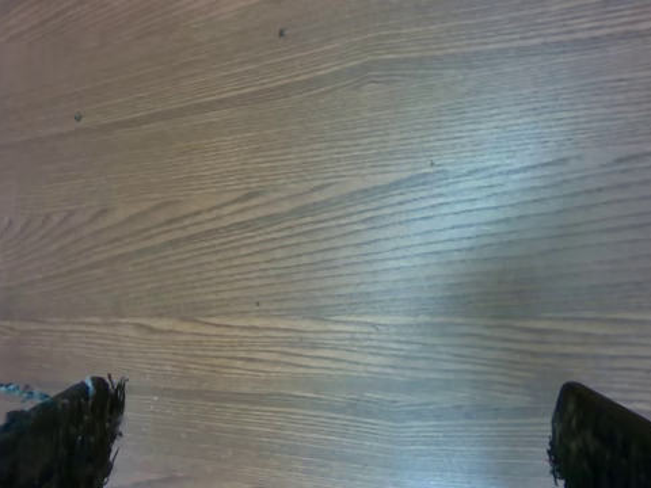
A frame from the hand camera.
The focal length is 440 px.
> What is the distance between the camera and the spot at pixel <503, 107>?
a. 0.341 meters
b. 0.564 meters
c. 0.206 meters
a
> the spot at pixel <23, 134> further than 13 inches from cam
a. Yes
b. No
a
